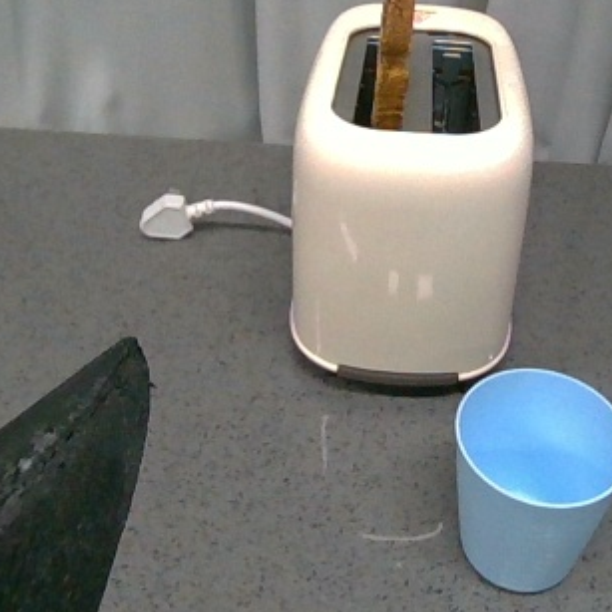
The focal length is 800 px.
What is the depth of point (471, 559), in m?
0.379
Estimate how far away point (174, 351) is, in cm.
50.0
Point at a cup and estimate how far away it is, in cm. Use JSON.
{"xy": [543, 441], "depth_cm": 39.9}
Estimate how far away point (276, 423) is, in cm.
45.4
